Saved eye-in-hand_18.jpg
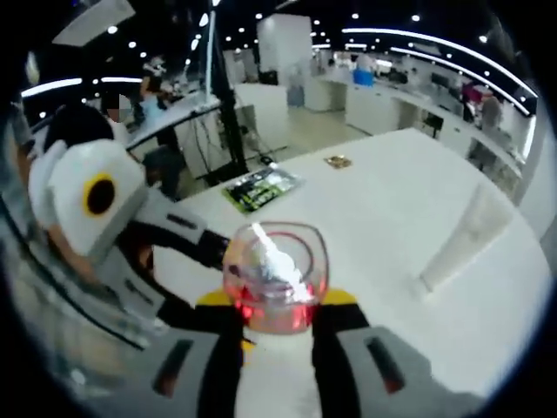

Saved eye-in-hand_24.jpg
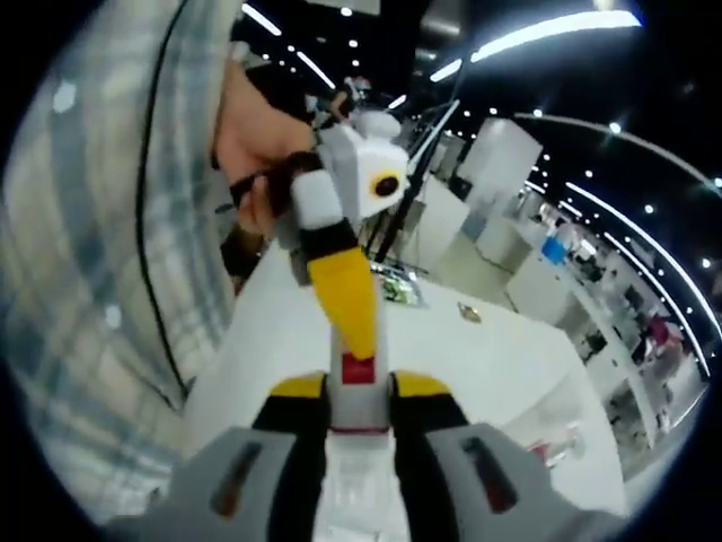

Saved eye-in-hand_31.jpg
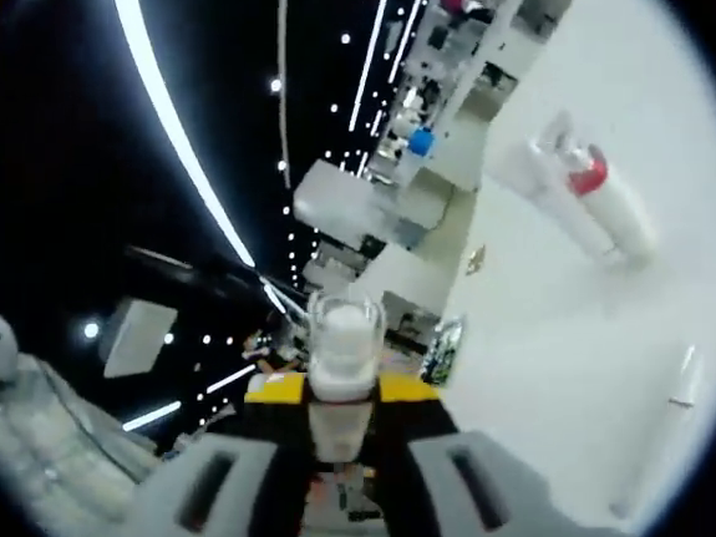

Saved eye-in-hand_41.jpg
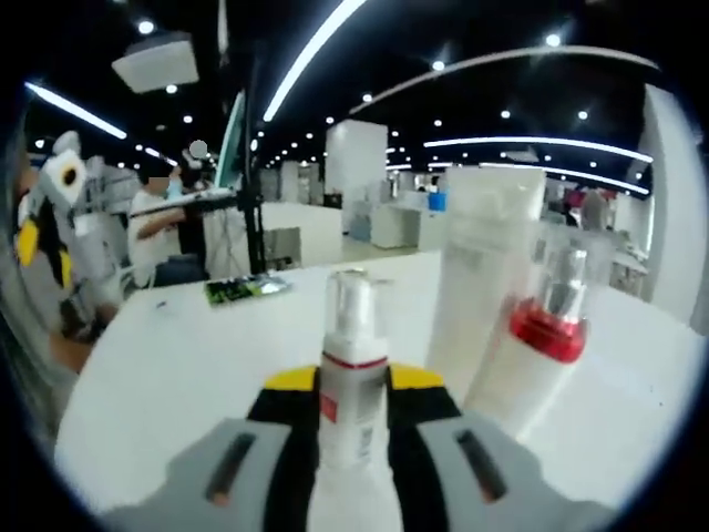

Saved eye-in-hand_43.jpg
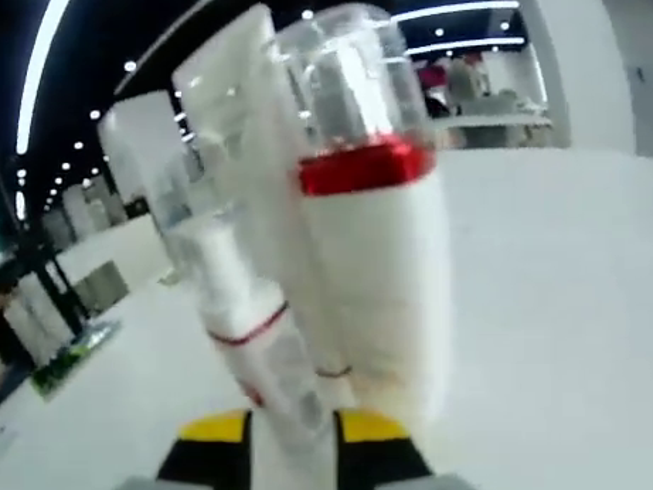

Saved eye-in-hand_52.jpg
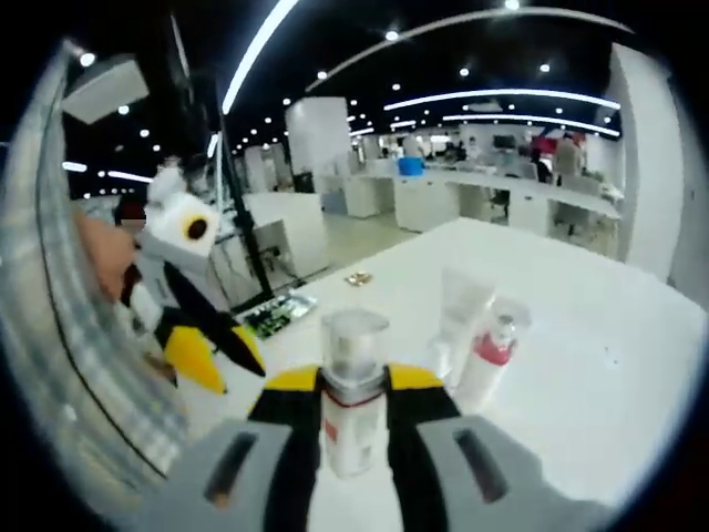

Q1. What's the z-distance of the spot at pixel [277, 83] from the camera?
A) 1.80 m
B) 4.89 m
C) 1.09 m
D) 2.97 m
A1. D

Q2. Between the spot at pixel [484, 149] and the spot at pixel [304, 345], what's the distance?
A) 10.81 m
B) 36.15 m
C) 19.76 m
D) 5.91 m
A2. D

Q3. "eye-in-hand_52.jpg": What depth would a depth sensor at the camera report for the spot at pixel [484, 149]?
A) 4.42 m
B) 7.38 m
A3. A

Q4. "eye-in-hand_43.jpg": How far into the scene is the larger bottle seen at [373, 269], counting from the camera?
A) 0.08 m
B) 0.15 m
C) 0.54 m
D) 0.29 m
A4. A

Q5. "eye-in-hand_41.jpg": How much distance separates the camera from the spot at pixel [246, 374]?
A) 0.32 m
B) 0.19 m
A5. B

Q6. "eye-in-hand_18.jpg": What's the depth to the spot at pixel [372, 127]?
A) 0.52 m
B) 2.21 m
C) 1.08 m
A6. B

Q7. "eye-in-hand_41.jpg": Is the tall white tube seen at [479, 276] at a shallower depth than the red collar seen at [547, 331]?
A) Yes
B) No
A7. B

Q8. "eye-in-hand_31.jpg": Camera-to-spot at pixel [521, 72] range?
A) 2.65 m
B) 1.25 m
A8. B

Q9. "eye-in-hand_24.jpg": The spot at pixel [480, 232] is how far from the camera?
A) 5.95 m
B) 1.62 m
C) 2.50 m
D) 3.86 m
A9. D

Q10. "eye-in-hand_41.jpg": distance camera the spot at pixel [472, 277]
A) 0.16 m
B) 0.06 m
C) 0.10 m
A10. C

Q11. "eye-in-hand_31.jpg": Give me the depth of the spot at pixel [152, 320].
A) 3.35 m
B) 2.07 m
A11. B

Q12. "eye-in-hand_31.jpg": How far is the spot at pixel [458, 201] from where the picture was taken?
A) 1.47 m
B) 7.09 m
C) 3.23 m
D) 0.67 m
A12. C

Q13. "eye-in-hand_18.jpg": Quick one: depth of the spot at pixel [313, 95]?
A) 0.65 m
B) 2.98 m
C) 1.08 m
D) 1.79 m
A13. B

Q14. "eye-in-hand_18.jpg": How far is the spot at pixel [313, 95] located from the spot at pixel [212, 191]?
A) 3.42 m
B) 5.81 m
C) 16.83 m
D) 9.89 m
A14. A

